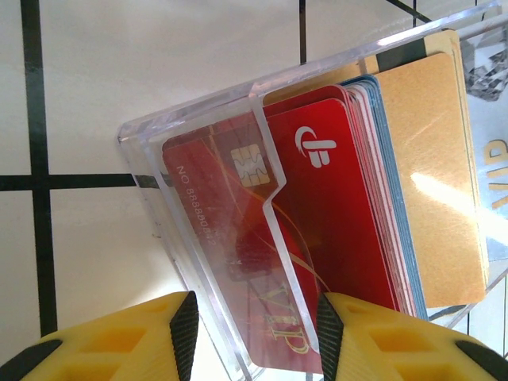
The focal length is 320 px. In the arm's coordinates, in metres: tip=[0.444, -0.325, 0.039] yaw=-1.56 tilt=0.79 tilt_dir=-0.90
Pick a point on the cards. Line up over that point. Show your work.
Cards: at (341, 206)
Spot straight below the gripper: (249, 303)
Error right in the image ≈ 0.004 m
Error up in the image ≈ 0.031 m
Image right, in the arm's axes = (cos(yaw), sin(yaw)) = (cos(-1.56), sin(-1.56)) = (0.011, -1.000)
Image up, in the arm's axes = (-sin(yaw), cos(yaw)) = (1.000, 0.011)
Move = error right · image right + error up · image up = 0.004 · (0.011, -1.000) + 0.031 · (1.000, 0.011) = (0.031, -0.004) m
Goal = tip + move = (0.444, -0.325) + (0.031, -0.004) = (0.475, -0.329) m
Length of the move = √(0.031² + (-0.004)²) = 0.031 m
Already lined up (within 0.02 m)? 0.031 ≥ 0.02, so no
